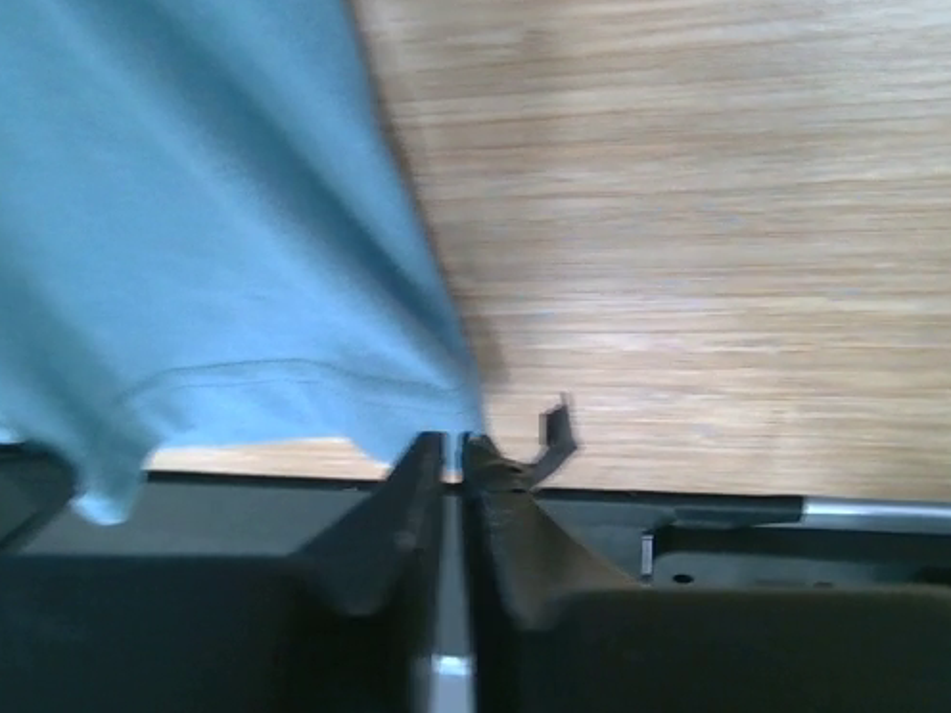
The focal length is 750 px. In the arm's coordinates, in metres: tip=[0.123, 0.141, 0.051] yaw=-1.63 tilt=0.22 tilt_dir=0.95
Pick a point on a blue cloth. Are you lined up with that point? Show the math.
Blue cloth: at (137, 236)
Spot straight below the gripper: (488, 311)
Gap right in the picture: about -0.084 m
Gap up in the picture: about 0.014 m
Picture right, in the arm's axes = (cos(yaw), sin(yaw)) = (cos(-1.63), sin(-1.63)) = (-0.059, -0.998)
Picture up, in the arm's axes = (-sin(yaw), cos(yaw)) = (0.998, -0.059)
Move = gap right * picture right + gap up * picture up = -0.084 * (-0.059, -0.998) + 0.014 * (0.998, -0.059) = (0.019, 0.083) m
New position = tip + move = (0.123, 0.141) + (0.019, 0.083) = (0.142, 0.224) m
Length of the move = sqrt(0.019^2 + 0.083^2) = 0.085 m
Lined up (within 0.02 m)? 0.085 >= 0.02, so no
